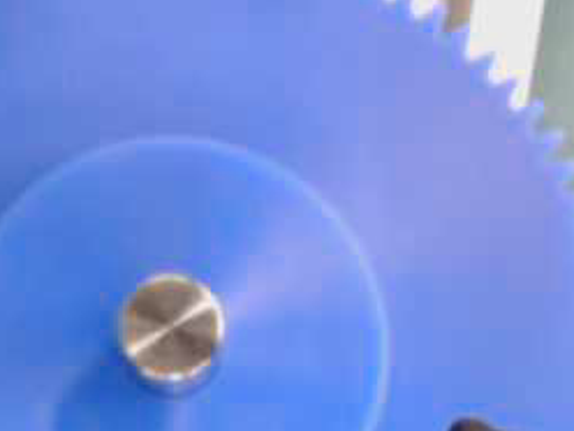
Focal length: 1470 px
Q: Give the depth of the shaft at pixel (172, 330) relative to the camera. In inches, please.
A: It's about 5.7 inches away.
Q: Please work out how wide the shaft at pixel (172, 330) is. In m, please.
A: Something like 0.010 metres.
